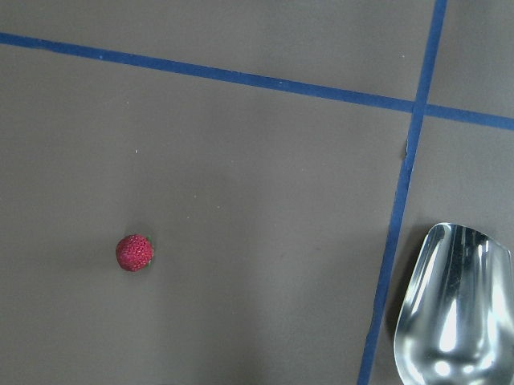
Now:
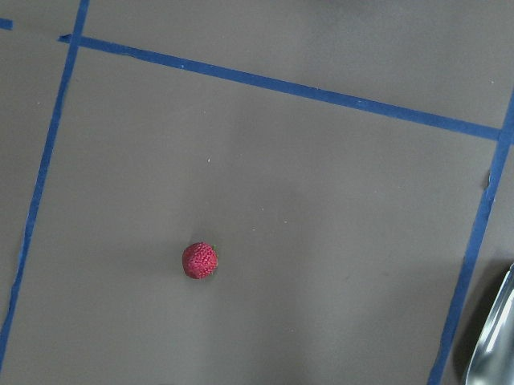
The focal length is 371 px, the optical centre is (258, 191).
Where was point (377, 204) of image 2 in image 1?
[305, 181]
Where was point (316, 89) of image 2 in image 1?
[238, 73]
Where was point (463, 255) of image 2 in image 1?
[388, 224]
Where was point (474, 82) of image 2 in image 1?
[386, 57]
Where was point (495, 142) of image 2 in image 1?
[410, 114]
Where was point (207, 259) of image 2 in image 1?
[141, 250]
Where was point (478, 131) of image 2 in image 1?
[393, 104]
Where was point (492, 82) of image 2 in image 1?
[403, 56]
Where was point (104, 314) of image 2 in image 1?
[43, 316]
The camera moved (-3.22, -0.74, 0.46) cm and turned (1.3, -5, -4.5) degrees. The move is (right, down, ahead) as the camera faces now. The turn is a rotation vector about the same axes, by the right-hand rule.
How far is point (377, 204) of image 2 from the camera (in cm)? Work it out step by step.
Same point in image 1: (305, 181)
Lens distortion: small
With the camera's turn undone = (305, 181) rotated by (-1.3, 5, 4.5) degrees = (339, 194)
Disparity in x = 339 - 377 = -38 px
Pixels from centre = 339 - 258 = 81 px
Depth = (focal length × move right - pixels from centre × move ahead) / disparity = (371 × (-3.22) - 81 × 0.46) / (-38) = (-1194.62 - 37.26) / (-38) = -1231.88 / (-38) = 32.4 cm
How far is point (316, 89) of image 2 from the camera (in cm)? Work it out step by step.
Same point in image 1: (238, 73)
Lens distortion: small
With the camera's turn undone = (238, 73) rotated by (-1.3, 5, 4.5) degrees = (279, 82)
Disparity in x = 279 - 316 = -37 px
Pixels from centre = 279 - 258 = 21 px
Depth = (focal length × move right - pixels from centre × move ahead) / disparity = (371 × (-3.22) - 21 × 0.46) / (-37) = (-1194.62 - 9.66) / (-37) = -1204.28 / (-37) = 32.5 cm
